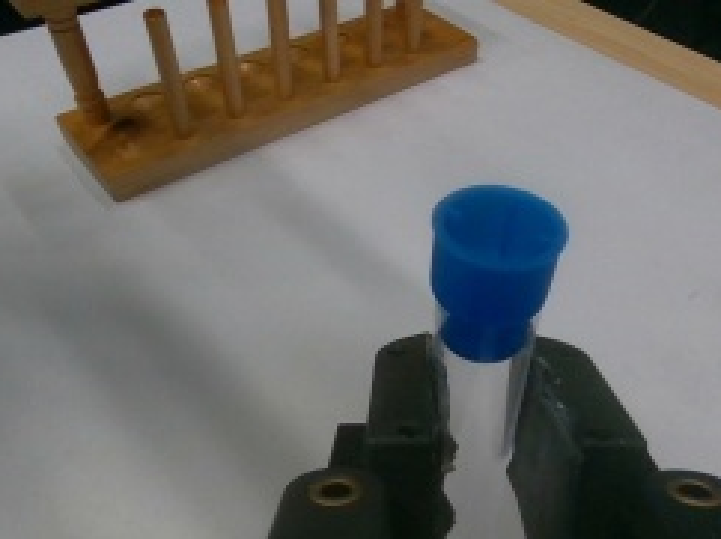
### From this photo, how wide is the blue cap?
approx. 1.2 cm

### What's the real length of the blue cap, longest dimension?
approx. 2.0 cm

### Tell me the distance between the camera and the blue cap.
approx. 6.2 cm

